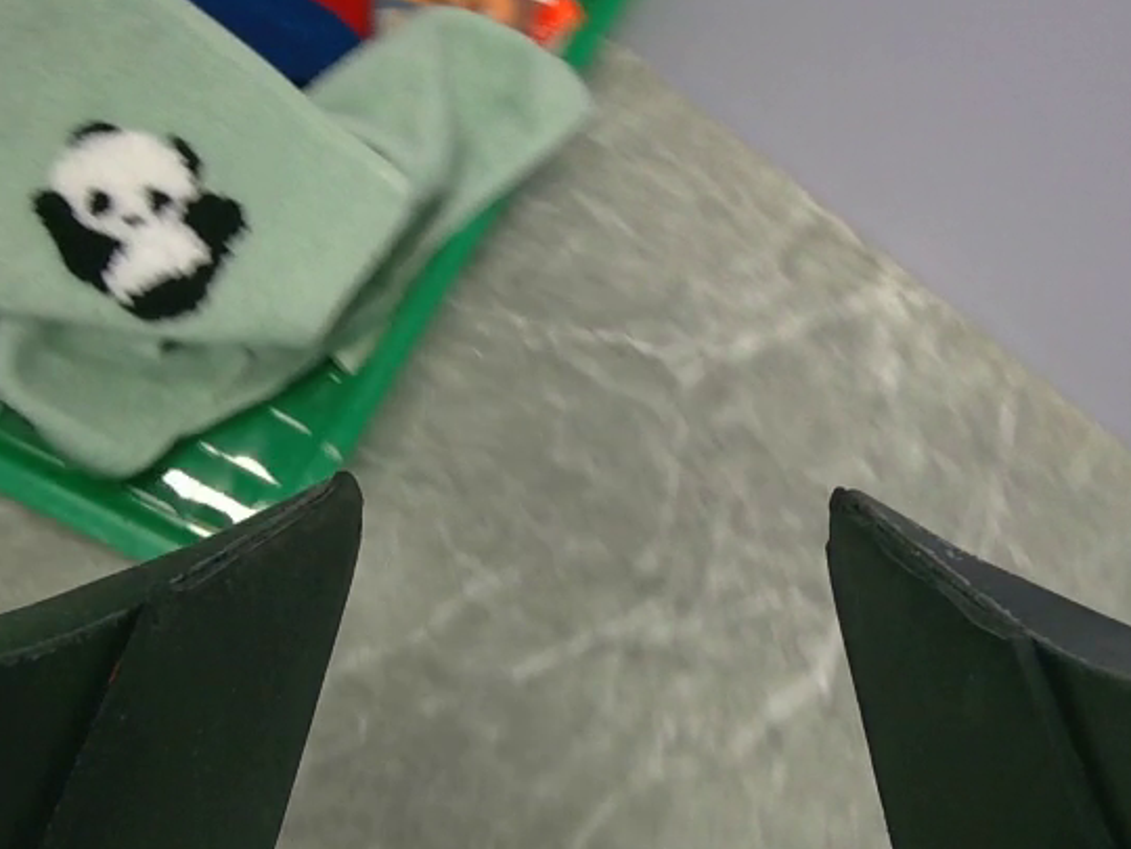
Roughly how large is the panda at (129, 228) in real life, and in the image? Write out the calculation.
Physical span ~ 5.7 cm
Edges: (93, 284), (185, 142)
Span in the image = sqrt((185 - 93)**2 + (284 - 142)**2) = 169 px
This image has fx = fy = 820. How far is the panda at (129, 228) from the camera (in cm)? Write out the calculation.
Distance from the camera = focal length * physical span / span in the image = 820 * 5.7 / 169 = 27.7 cm
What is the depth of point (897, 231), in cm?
51.7
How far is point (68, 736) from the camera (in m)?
0.073
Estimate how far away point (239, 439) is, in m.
0.345
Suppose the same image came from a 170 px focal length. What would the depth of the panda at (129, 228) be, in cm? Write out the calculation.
Distance from the camera = focal length * physical span / span in the image = 170 * 5.7 / 169 = 5.7 cm
